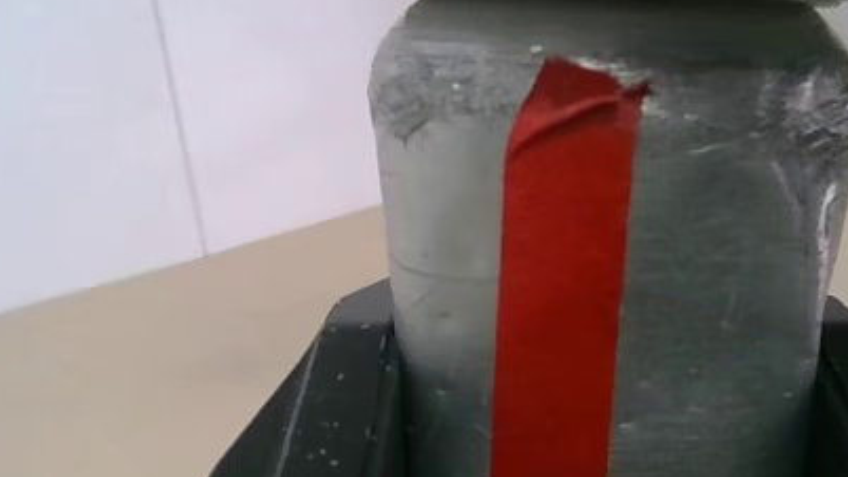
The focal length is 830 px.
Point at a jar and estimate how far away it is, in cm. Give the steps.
Pixel: (610, 380)
Edge pixels: (395, 302), (821, 302)
Apparent span = 821 - 395 = 426 px
Real span ≈ 3.6 cm
Distance = focal length × real span / apparent span = 830 × 3.6 / 426 = 7.0 cm
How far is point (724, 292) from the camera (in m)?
0.063
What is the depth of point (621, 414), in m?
0.066
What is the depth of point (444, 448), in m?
0.071
